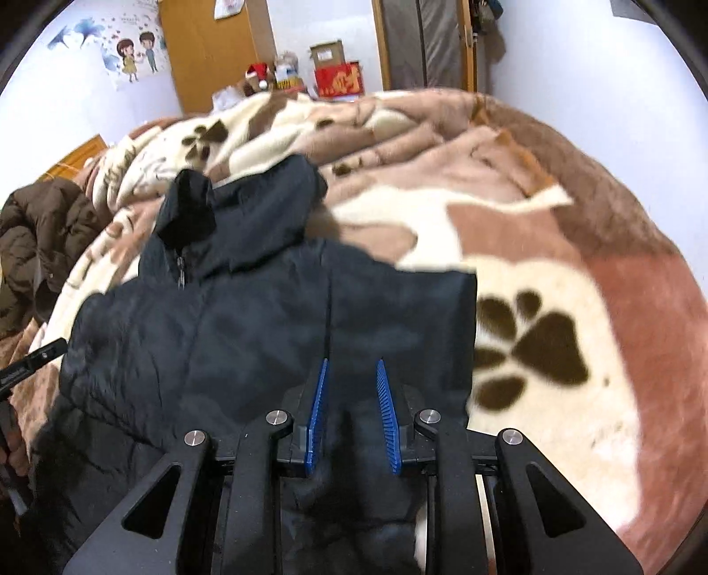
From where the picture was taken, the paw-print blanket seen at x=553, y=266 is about 0.22 m away.
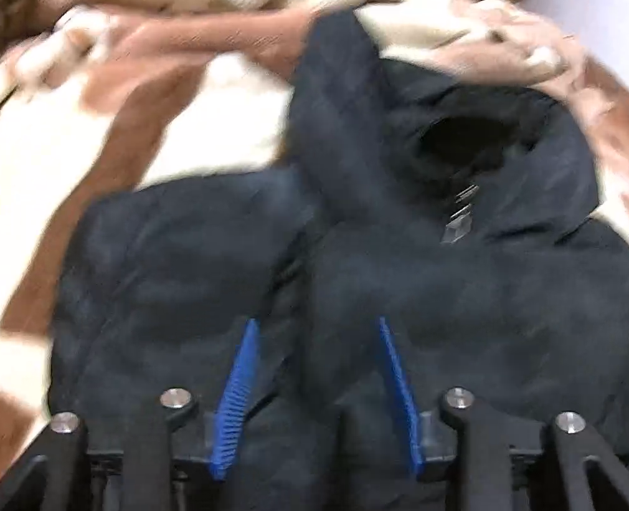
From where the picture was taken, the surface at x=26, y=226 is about 0.23 m away.
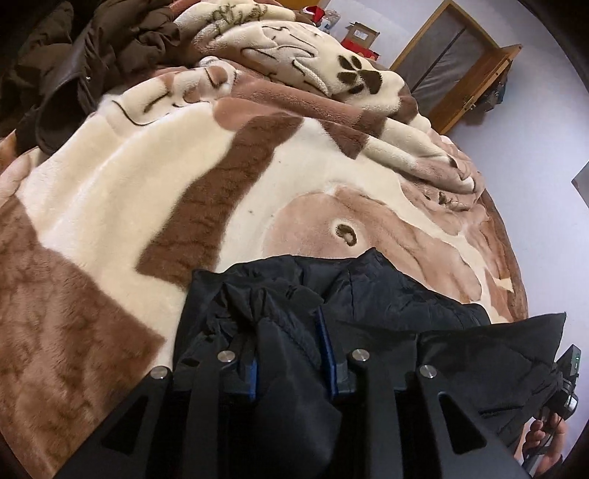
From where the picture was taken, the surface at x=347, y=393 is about 0.07 m away.
